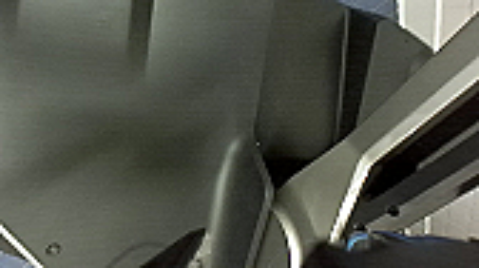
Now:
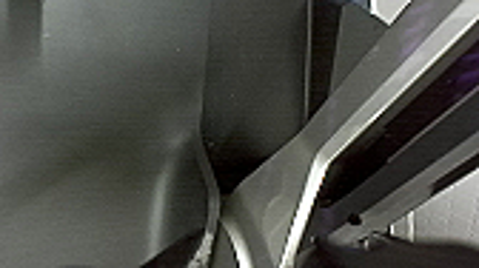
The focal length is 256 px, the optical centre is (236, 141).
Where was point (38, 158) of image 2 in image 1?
[139, 152]
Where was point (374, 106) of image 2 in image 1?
[412, 122]
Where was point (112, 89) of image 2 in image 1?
[192, 99]
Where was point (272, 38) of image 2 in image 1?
[313, 50]
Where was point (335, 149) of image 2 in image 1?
[378, 153]
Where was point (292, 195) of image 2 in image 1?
[338, 189]
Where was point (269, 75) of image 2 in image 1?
[309, 83]
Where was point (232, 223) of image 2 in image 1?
[282, 211]
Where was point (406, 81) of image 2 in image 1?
[441, 104]
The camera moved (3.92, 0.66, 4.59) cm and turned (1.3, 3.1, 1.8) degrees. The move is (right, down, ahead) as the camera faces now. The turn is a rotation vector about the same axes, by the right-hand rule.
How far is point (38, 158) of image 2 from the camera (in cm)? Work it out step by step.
Match in image 1: (139, 152)
Lens distortion: small
Corrected for the turn = (139, 152) rotated by (-1.3, -3.1, -1.8) degrees = (123, 161)
Shift in x = 123 − 38 = 85 px
Pixels from centre = 123 − 236 = -113 px
Depth = (focal length × move right − pixels from centre × move ahead) / shift = (256 × 3.92 − (-113) × 4.59) / 85 = (1003.52 − (-518.67)) / 85 = 1522.19 / 85 = 17.9 cm
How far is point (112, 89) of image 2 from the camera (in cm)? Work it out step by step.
Match in image 1: (192, 99)
Lens distortion: small
Corrected for the turn = (192, 99) rotated by (-1.3, -3.1, -1.8) degrees = (177, 106)
Shift in x = 177 − 112 = 65 px
Pixels from centre = 177 − 236 = -59 px
Depth = (focal length × move right − pixels from centre × move ahead) / shift = (256 × 3.92 − (-59) × 4.59) / 65 = (1003.52 − (-270.81)) / 65 = 1274.33 / 65 = 19.6 cm
